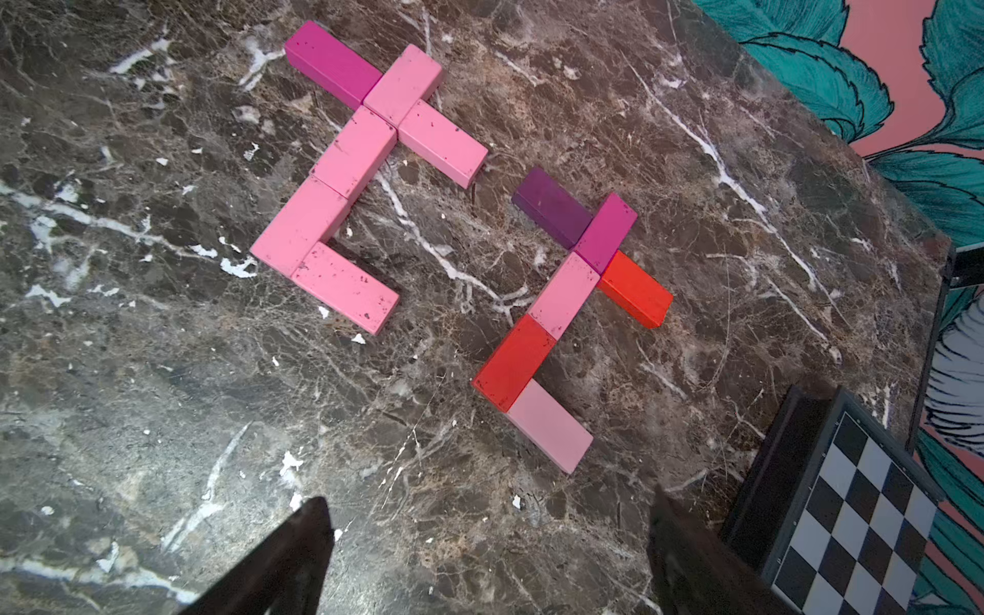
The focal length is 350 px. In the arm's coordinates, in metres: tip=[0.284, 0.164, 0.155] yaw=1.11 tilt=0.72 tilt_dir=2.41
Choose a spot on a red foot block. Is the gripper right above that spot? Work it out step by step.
Red foot block: pixel (507, 372)
Going straight down, the gripper lands at: (439, 446)
Error right in the picture ≈ 0.043 m
Error up in the picture ≈ 0.046 m
Picture right, in the arm's axes = (cos(yaw), sin(yaw)) = (cos(1.11), sin(1.11)) = (0.445, 0.896)
Picture up, in the arm's axes = (-sin(yaw), cos(yaw)) = (-0.896, 0.445)
Move = error right · picture right + error up · picture up = 0.043 · (0.445, 0.896) + 0.046 · (-0.896, 0.445) = (-0.022, 0.059) m
Goal = tip + move = (0.284, 0.164) + (-0.022, 0.059) = (0.262, 0.223) m
Distance to move = √((-0.022)² + 0.059²) = 0.063 m
Lined up (within 0.02 m)? 0.063 ≥ 0.02, so no
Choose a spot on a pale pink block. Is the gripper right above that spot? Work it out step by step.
Pale pink block: pixel (353, 293)
Going straight down, the gripper lands at: (439, 446)
Error right in the picture ≈ -0.060 m
Error up in the picture ≈ 0.090 m
Picture right, in the arm's axes = (cos(yaw), sin(yaw)) = (cos(1.11), sin(1.11)) = (0.445, 0.896)
Picture up, in the arm's axes = (-sin(yaw), cos(yaw)) = (-0.896, 0.445)
Move = error right · picture right + error up · picture up = -0.060 · (0.445, 0.896) + 0.090 · (-0.896, 0.445) = (-0.107, -0.014) m
Goal = tip + move = (0.284, 0.164) + (-0.107, -0.014) = (0.177, 0.150) m
Distance to move = √((-0.107)² + (-0.014)²) = 0.108 m
Lined up (within 0.02 m)? 0.108 ≥ 0.02, so no
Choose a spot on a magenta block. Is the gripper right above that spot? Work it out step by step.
Magenta block: pixel (319, 56)
Going straight down, the gripper lands at: (439, 446)
Error right in the picture ≈ -0.095 m
Error up in the picture ≈ 0.244 m
Picture right, in the arm's axes = (cos(yaw), sin(yaw)) = (cos(1.11), sin(1.11)) = (0.445, 0.896)
Picture up, in the arm's axes = (-sin(yaw), cos(yaw)) = (-0.896, 0.445)
Move = error right · picture right + error up · picture up = -0.095 · (0.445, 0.896) + 0.244 · (-0.896, 0.445) = (-0.261, 0.023) m
Goal = tip + move = (0.284, 0.164) + (-0.261, 0.023) = (0.023, 0.187) m
Distance to move = √((-0.261)² + 0.023²) = 0.262 m
Lined up (within 0.02 m)? 0.262 ≥ 0.02, so no
